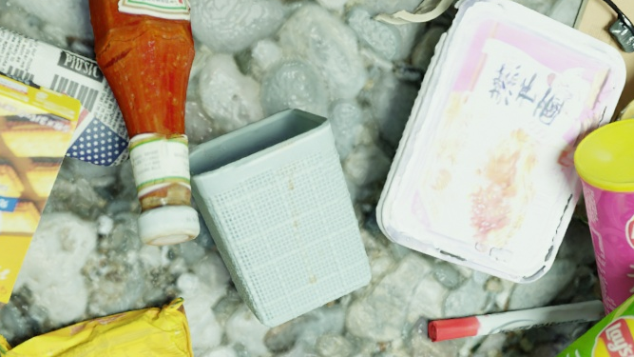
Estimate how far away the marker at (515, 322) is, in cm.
65.9
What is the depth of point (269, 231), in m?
0.518
